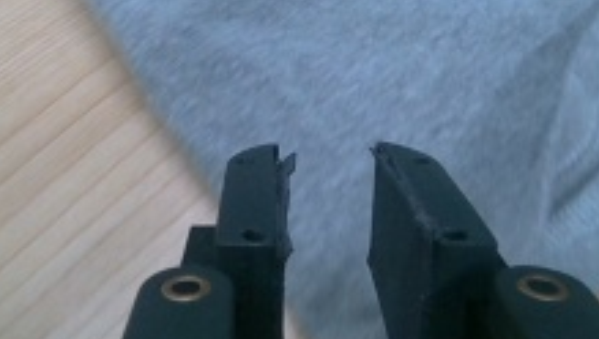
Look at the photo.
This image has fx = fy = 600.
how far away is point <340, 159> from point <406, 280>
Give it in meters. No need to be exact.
about 0.07 m
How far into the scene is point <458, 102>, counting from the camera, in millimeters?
about 168 mm
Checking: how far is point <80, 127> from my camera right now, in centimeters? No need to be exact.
about 17 cm
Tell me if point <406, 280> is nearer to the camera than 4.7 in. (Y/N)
Y
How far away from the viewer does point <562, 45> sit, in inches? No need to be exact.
about 7 in
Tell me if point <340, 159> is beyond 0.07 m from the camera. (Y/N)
Y
